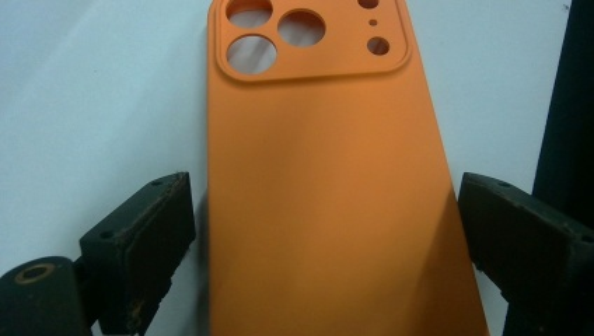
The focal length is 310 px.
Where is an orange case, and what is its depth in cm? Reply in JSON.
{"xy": [341, 262], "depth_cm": 7.7}
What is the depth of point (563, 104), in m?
0.116
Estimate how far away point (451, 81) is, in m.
0.118
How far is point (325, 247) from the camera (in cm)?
7.8
